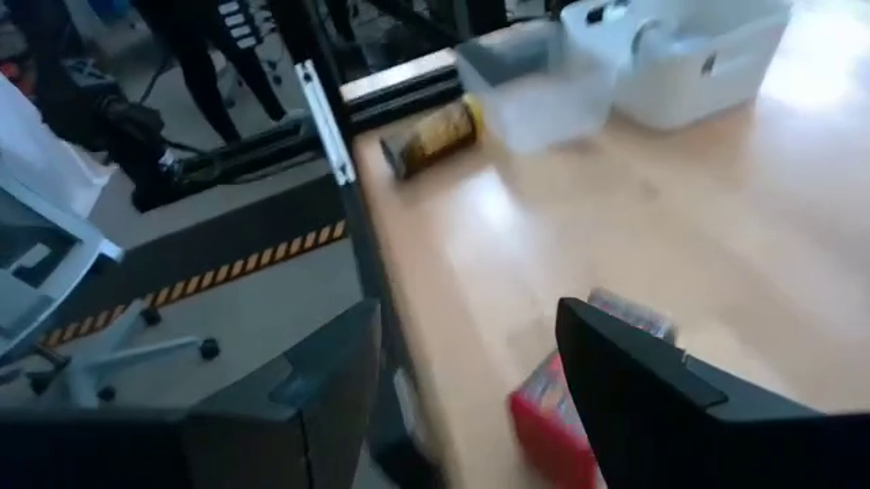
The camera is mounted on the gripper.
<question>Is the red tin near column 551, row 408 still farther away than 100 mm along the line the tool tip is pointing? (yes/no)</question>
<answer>no</answer>
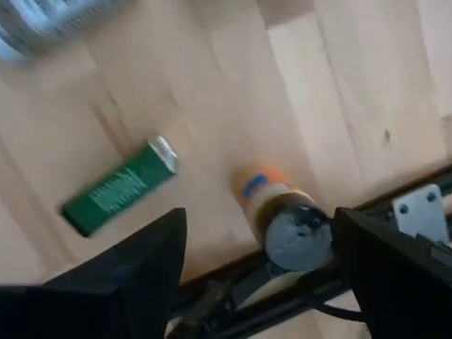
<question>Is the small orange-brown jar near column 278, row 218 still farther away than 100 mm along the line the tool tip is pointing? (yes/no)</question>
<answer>no</answer>
